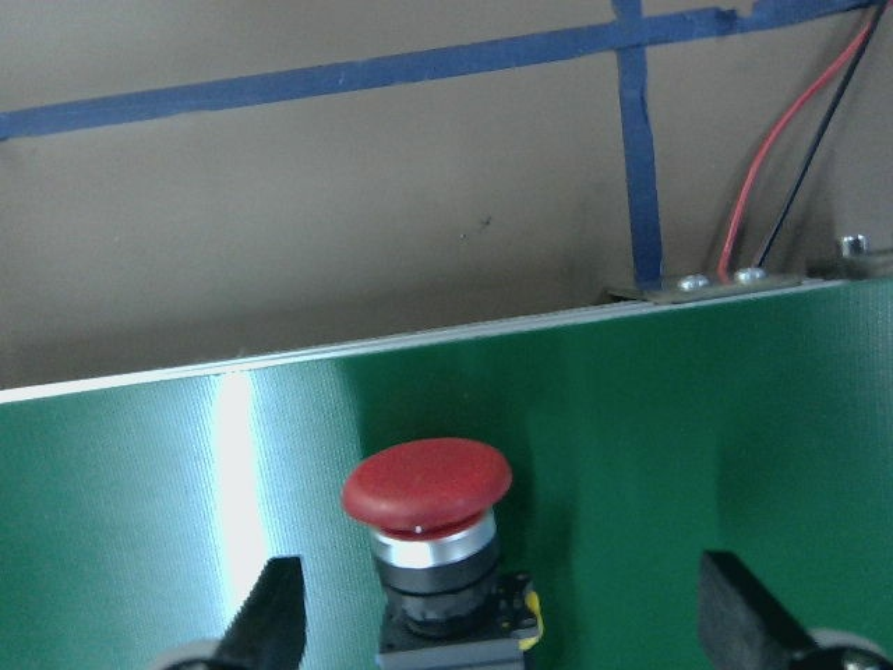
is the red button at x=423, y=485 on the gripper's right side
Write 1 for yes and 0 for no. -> 0
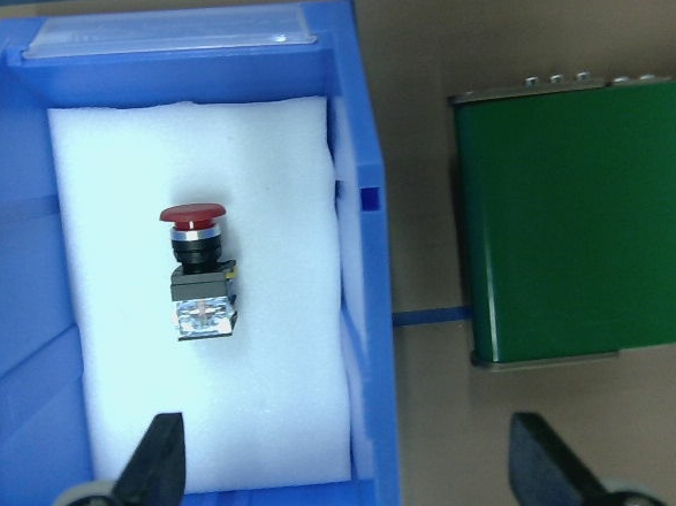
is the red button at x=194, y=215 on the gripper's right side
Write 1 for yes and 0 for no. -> 0
